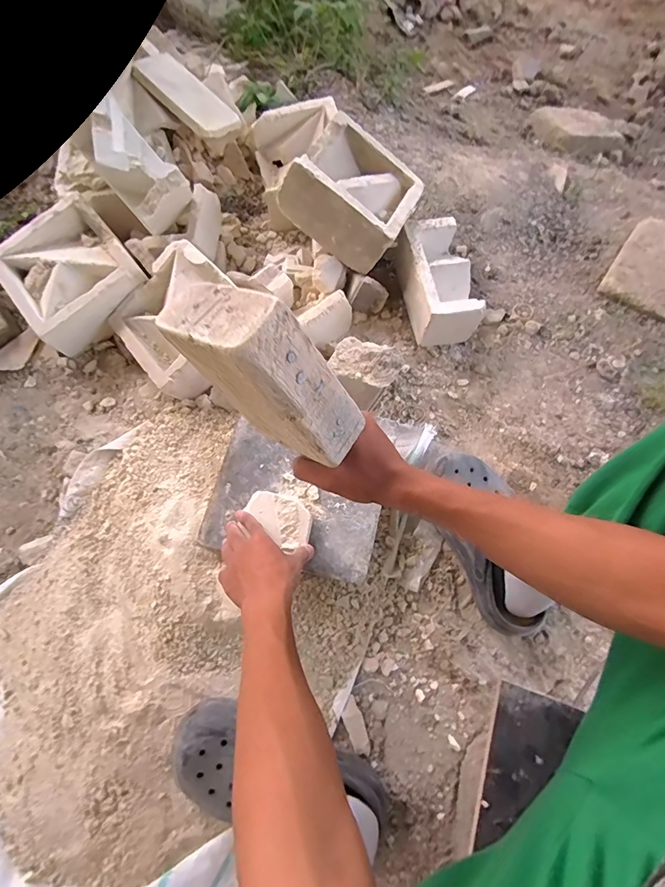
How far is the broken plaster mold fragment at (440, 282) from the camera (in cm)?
77.1
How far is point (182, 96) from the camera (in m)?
0.810
